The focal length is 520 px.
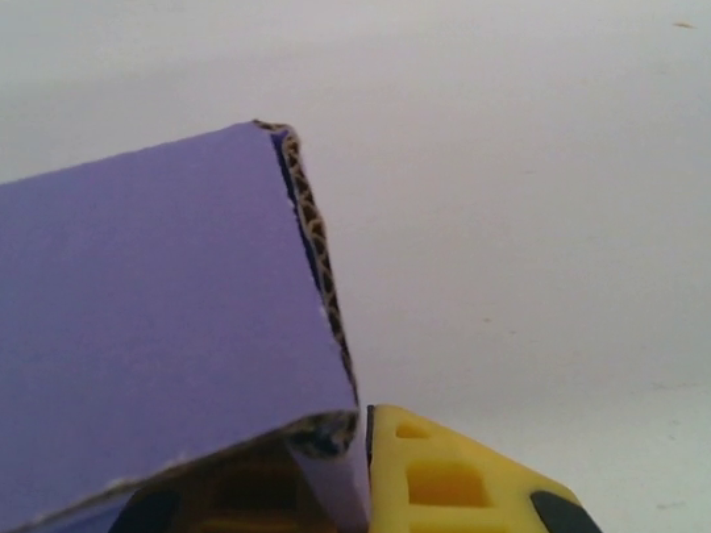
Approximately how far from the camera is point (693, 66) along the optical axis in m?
0.182

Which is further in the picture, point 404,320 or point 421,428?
point 404,320

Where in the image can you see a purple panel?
(119, 313)

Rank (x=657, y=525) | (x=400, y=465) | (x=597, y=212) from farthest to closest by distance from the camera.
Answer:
(x=597, y=212)
(x=657, y=525)
(x=400, y=465)

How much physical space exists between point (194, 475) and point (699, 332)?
0.518 feet

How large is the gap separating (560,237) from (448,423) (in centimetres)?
6.9

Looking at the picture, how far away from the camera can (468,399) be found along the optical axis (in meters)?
0.153

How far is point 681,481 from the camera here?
0.150 meters

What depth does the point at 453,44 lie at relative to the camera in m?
0.181

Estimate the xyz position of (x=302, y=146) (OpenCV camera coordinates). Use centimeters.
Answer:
(-1.8, -4.0, 17.0)

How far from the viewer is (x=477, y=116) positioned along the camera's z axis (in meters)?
0.175

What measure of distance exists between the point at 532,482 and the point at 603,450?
0.331ft

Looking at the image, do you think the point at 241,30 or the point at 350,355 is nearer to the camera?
the point at 350,355

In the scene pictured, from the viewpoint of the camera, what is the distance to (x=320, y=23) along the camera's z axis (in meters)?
0.181

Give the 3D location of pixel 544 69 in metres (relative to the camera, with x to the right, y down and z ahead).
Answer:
(0.067, -0.071, 0.180)

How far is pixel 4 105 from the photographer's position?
170 mm

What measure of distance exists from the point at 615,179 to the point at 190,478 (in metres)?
0.160

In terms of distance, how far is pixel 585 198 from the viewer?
16.9 cm
